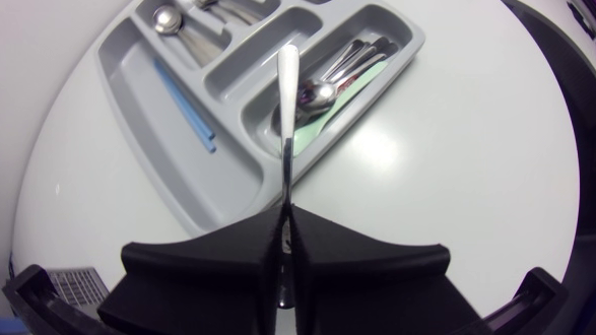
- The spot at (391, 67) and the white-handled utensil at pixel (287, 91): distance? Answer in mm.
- Roughly 116 millimetres.
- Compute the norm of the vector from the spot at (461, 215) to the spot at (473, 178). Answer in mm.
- Somewhere around 38 millimetres.
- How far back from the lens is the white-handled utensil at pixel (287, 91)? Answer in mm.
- 109 millimetres, roughly.
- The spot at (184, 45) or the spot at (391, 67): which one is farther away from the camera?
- That would be the spot at (184, 45).
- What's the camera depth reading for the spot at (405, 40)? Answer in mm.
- Somewhere near 189 millimetres.
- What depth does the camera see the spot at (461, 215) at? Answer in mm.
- I'd say 170 millimetres.
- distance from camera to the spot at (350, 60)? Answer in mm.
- The depth is 205 millimetres.
